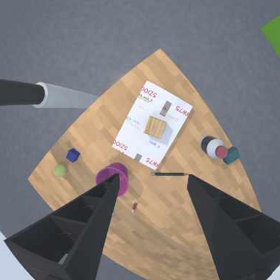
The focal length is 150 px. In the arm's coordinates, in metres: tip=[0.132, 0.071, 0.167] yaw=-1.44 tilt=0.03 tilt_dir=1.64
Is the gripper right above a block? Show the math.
Block: pixel (154, 127)
Spot straight below the gripper: (152, 138)
Offset right in the image ≈ 0.004 m
Offset up in the image ≈ 0.034 m
Image right, in the arm's axes = (cos(yaw), sin(yaw)) = (cos(-1.44), sin(-1.44)) = (0.130, -0.991)
Image up, in the arm's axes = (-sin(yaw), cos(yaw)) = (0.991, 0.130)
Move = offset right * image right + offset up * image up = 0.004 * (0.130, -0.991) + 0.034 * (0.991, 0.130) = (0.034, 0.000) m
Target = tip + move = (0.132, 0.071) + (0.034, 0.000) = (0.166, 0.071) m
Length of the move = sqrt(0.034^2 + 0.000^2) = 0.034 m
Lined up (within 0.02 m)? 0.034 >= 0.02, so no
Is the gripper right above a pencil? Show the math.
Pencil: pixel (168, 174)
Spot straight below the gripper: (152, 138)
Offset right in the image ≈ 0.055 m
Offset up in the image ≈ -0.110 m
Image right, in the arm's axes = (cos(yaw), sin(yaw)) = (cos(-1.44), sin(-1.44)) = (0.130, -0.991)
Image up, in the arm's axes = (-sin(yaw), cos(yaw)) = (0.991, 0.130)
Move = offset right * image right + offset up * image up = 0.055 * (0.130, -0.991) + (-0.110) * (0.991, 0.130) = (-0.102, -0.069) m
Target = tip + move = (0.132, 0.071) + (-0.102, -0.069) = (0.030, 0.002) m
Length of the move = sqrt((-0.102)^2 + (-0.069)^2) = 0.123 m
Lined up (within 0.02 m)? 0.123 >= 0.02, so no
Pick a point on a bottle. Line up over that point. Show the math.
Bottle: pixel (213, 147)
Spot straight below the gripper: (152, 138)
Offset right in the image ≈ 0.151 m
Offset up in the image ≈ -0.006 m
Image right, in the arm's axes = (cos(yaw), sin(yaw)) = (cos(-1.44), sin(-1.44)) = (0.130, -0.991)
Image up, in the arm's axes = (-sin(yaw), cos(yaw)) = (0.991, 0.130)
Move = offset right * image right + offset up * image up = 0.151 * (0.130, -0.991) + (-0.006) * (0.991, 0.130) = (0.014, -0.150) m
Target = tip + move = (0.132, 0.071) + (0.014, -0.150) = (0.146, -0.079) m
Length of the move = sqrt(0.014^2 + (-0.150)^2) = 0.151 m
Already lined up (within 0.02 m)? 0.151 >= 0.02, so no
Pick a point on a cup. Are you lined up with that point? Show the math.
Cup: pixel (111, 171)
Spot straight below the gripper: (152, 138)
Offset right in the image ≈ -0.120 m
Offset up in the image ≈ -0.113 m
Image right, in the arm's axes = (cos(yaw), sin(yaw)) = (cos(-1.44), sin(-1.44)) = (0.130, -0.991)
Image up, in the arm's axes = (-sin(yaw), cos(yaw)) = (0.991, 0.130)
Move = offset right * image right + offset up * image up = -0.120 * (0.130, -0.991) + (-0.113) * (0.991, 0.130) = (-0.128, 0.104) m
Target = tip + move = (0.132, 0.071) + (-0.128, 0.104) = (0.004, 0.175) m
Length of the move = sqrt((-0.128)^2 + 0.104^2) = 0.165 m
Lined up (within 0.02 m)? 0.165 >= 0.02, so no
